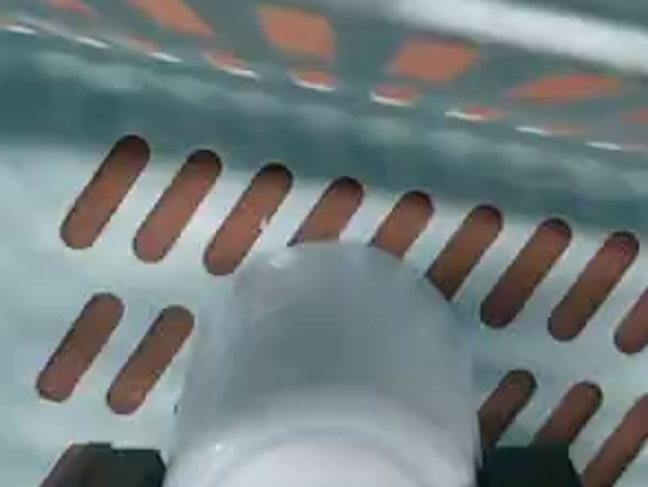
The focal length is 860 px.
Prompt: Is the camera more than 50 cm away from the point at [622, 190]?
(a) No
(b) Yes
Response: a

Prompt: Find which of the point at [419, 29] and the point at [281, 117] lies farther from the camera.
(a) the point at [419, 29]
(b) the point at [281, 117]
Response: b

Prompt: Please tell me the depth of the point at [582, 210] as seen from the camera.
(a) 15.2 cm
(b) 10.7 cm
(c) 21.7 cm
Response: c

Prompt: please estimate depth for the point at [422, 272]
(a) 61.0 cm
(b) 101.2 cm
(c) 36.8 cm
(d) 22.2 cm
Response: d

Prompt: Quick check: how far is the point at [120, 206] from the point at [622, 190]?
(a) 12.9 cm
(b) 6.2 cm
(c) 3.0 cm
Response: a

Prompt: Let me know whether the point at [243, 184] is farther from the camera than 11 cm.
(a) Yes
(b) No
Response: a

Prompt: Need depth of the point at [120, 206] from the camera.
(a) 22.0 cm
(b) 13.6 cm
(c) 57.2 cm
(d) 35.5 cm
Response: a

